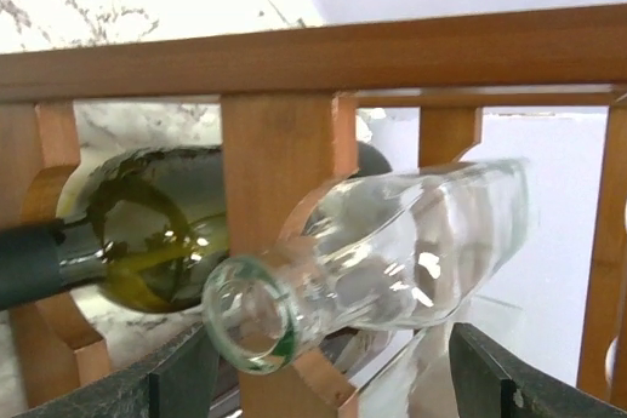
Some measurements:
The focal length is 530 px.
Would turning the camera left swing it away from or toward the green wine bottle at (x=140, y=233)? Toward
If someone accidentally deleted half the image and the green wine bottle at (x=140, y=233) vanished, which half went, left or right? Left
